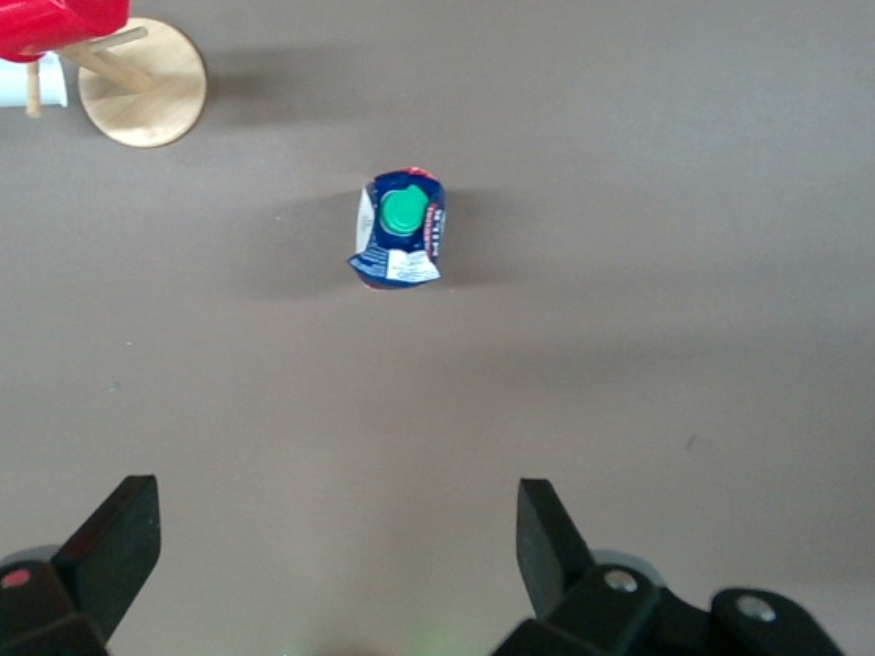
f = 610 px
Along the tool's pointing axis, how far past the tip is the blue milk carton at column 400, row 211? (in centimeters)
28.1
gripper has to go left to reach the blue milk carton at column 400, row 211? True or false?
false
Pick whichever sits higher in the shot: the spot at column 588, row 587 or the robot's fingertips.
the robot's fingertips
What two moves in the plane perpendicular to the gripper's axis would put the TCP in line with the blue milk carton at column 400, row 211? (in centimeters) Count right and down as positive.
[2.7, -9.0]
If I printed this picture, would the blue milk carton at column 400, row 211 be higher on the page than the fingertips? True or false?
true
